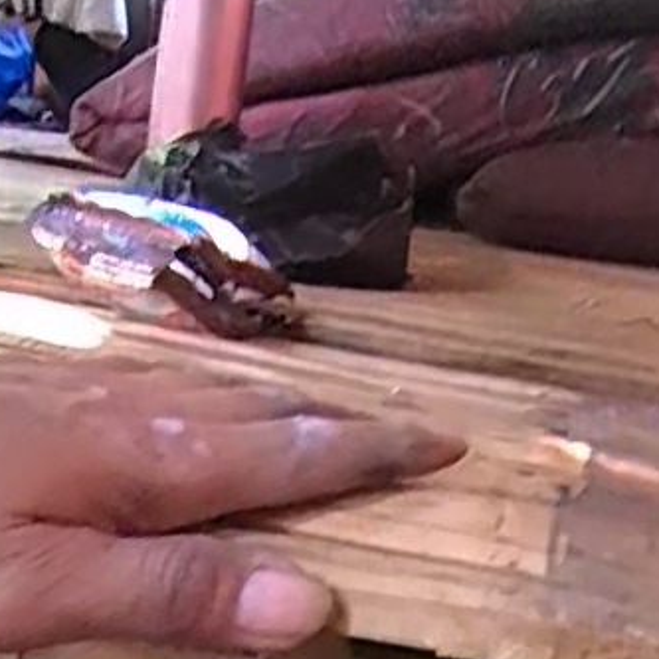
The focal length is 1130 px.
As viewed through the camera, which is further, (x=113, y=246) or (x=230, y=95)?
(x=230, y=95)

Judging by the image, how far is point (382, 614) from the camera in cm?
21.9

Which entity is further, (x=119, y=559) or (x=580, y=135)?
(x=580, y=135)

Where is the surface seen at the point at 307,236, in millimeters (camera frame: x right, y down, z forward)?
(-12, -50, 610)

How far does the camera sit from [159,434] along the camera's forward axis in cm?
23.3

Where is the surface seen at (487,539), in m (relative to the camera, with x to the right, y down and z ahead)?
(0.035, 0.046, 0.247)

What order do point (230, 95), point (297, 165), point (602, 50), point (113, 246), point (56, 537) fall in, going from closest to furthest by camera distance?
1. point (56, 537)
2. point (113, 246)
3. point (297, 165)
4. point (230, 95)
5. point (602, 50)

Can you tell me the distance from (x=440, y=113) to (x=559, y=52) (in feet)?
0.352

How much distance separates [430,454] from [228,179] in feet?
1.158

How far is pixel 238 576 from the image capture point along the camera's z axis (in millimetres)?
212

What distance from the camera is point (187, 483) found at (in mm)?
226

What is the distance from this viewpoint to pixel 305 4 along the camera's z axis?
100.6 cm

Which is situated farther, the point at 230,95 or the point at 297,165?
the point at 230,95

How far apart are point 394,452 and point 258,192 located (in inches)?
14.04

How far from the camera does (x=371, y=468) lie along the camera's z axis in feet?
0.836

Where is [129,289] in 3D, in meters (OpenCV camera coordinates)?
(-0.073, -0.014, 0.409)

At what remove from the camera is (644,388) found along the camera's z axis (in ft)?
1.513

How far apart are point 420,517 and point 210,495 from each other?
0.051m

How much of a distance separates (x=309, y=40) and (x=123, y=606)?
83.5 centimetres

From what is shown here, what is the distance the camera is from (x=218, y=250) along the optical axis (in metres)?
0.435

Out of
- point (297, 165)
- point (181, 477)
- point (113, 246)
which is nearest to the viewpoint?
point (181, 477)

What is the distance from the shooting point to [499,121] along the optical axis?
3.216ft

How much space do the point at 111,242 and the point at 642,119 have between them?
0.643m
